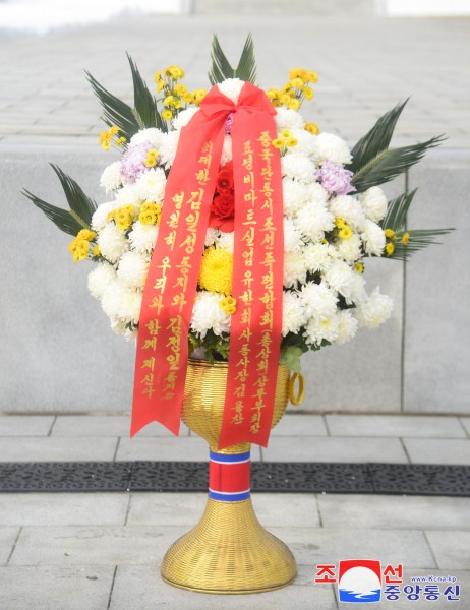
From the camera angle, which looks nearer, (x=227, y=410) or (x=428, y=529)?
(x=227, y=410)

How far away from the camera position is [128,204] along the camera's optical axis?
12.1 ft

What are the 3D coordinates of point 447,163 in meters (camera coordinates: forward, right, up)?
(5.93, 1.13, 0.76)

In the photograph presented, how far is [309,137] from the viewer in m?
3.76

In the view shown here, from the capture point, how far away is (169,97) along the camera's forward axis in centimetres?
398

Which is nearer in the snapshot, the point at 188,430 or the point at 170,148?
the point at 170,148

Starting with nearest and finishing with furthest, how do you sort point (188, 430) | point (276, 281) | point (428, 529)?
point (276, 281)
point (428, 529)
point (188, 430)

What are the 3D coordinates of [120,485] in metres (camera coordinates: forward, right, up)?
(5.02, -0.52, -0.82)

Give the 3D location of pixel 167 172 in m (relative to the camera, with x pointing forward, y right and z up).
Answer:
(3.83, -0.23, 0.46)

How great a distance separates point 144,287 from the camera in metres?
3.66

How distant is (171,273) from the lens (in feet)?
11.8

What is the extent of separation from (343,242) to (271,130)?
1.48 feet

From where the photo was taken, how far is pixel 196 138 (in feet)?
12.1

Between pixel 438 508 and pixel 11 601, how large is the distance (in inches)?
76.3

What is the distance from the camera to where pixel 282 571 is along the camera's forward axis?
398 cm

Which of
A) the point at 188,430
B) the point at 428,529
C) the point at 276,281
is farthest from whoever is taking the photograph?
the point at 188,430

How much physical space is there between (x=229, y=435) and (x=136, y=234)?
75cm

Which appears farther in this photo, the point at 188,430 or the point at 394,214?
the point at 188,430

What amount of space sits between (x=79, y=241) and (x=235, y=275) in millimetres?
562

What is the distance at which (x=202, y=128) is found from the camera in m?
3.72

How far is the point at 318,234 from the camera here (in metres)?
3.63

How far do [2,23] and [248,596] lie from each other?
1646 cm

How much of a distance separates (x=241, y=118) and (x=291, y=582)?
5.48ft
